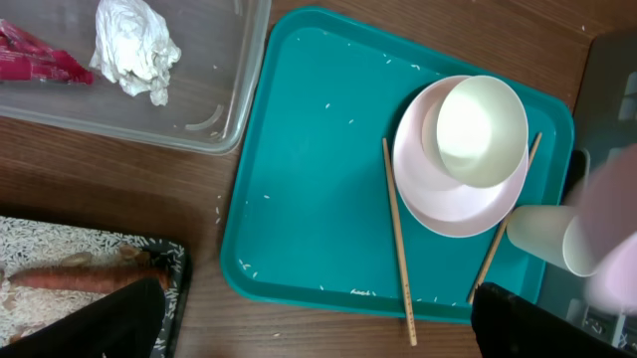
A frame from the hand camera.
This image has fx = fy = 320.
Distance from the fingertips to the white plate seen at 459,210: 13.6 inches.
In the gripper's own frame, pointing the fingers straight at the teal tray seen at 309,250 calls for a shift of 0.4 inches left and 5.9 inches down.
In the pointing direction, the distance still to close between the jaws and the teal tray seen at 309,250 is 8.3 inches.
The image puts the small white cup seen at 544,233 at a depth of 14.2 inches.
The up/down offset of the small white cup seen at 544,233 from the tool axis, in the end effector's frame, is 5.5 inches down.
